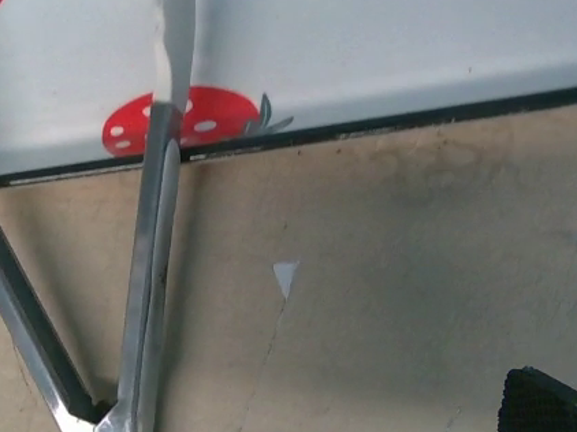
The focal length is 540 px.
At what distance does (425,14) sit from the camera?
22.8cm

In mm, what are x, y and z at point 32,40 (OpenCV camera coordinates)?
(-121, -83, 242)

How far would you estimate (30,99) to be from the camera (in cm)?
23.3

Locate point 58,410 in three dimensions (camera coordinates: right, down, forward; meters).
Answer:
(-0.078, 0.066, 0.174)

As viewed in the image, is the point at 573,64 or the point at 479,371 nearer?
the point at 479,371

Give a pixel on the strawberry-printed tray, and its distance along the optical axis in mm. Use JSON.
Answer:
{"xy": [451, 2], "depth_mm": 229}

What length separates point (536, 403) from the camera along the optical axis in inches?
3.47

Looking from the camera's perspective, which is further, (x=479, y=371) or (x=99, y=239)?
(x=99, y=239)

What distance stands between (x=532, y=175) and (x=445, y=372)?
0.080m

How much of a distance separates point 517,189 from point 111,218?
0.518 ft

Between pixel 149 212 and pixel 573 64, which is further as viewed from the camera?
pixel 573 64

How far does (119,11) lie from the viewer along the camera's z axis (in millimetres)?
243

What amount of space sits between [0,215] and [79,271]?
47 millimetres

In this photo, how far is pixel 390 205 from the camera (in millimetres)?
208

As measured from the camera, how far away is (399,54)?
22.4 centimetres

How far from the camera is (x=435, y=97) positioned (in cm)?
21.6

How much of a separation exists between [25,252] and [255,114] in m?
0.112

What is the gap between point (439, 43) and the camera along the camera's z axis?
22.4cm
